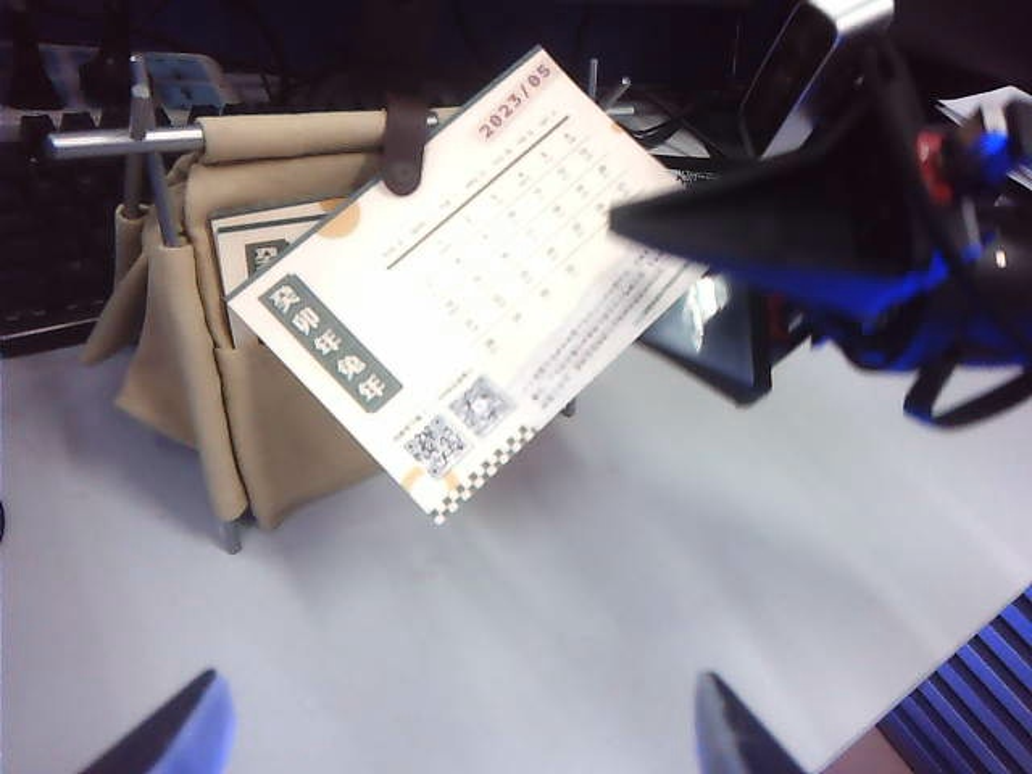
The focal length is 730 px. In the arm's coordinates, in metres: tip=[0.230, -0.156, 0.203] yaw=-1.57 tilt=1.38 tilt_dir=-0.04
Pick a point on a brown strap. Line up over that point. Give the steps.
Brown strap: pixel (407, 144)
Where the gripper would land: below the picture
Gap right in the picture ≈ -0.033 m
Gap up in the picture ≈ 0.195 m
Picture right, in the arm's axes = (cos(yaw), sin(yaw)) = (cos(-1.57), sin(-1.57)) = (0.001, -1.000)
Picture up, in the arm's axes = (-sin(yaw), cos(yaw)) = (1.000, 0.001)
Move = gap right × picture right + gap up × picture up = -0.033 × (0.001, -1.000) + 0.195 × (1.000, 0.001) = (0.195, 0.033) m
Goal = tip + move = (0.230, -0.156) + (0.195, 0.033) = (0.425, -0.123) m
Length of the move = √(0.195² + 0.033²) = 0.198 m
Lined up before the move (within 0.02 m)? 0.198 ≥ 0.02, so no
